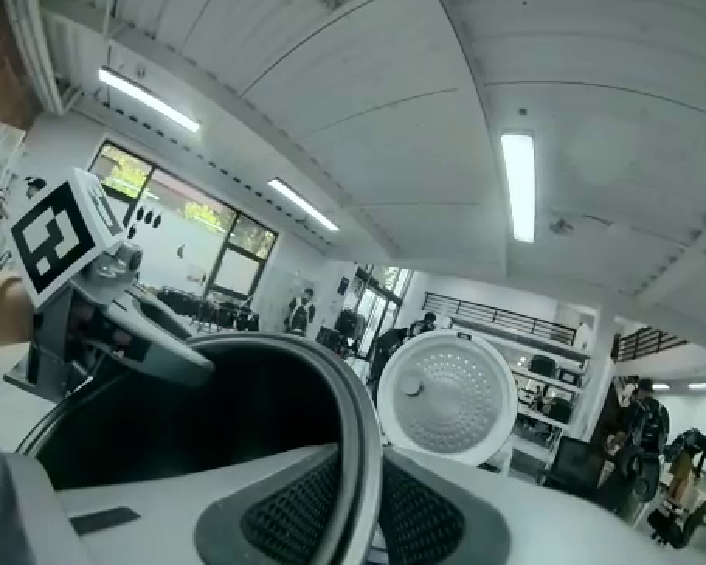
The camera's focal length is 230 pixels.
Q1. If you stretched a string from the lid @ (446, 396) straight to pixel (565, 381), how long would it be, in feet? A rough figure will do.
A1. 9

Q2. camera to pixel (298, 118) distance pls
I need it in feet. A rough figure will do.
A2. 7

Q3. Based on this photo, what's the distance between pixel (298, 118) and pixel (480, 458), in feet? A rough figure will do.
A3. 9

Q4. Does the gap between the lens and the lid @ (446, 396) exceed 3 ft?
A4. no

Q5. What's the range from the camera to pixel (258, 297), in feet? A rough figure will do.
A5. 14

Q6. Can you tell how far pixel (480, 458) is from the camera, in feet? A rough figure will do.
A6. 1

